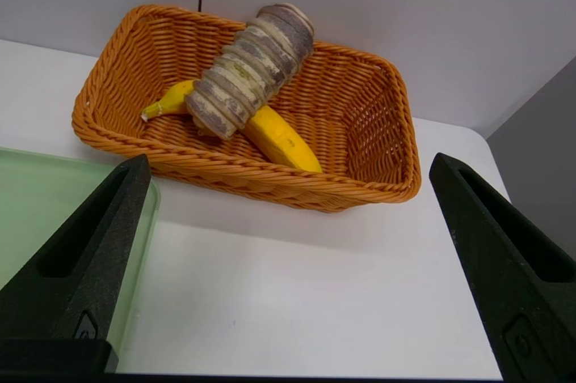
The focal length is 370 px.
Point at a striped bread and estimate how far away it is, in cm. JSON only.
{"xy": [249, 71], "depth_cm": 34.2}
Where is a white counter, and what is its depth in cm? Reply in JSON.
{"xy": [288, 292], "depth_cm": 32.5}
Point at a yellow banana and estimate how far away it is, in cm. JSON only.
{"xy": [277, 139], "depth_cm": 36.3}
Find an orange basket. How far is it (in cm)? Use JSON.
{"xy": [379, 139], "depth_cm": 38.0}
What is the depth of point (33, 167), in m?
0.345
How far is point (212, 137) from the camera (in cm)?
39.4
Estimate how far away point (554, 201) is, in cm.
71.1
